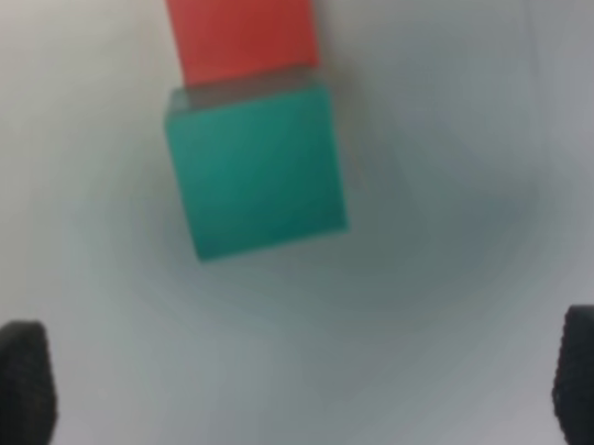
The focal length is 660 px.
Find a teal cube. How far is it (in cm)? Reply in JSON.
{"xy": [252, 142], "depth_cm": 16.2}
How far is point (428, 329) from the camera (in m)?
0.27
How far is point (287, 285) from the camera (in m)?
0.26
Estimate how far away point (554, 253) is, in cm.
26.8
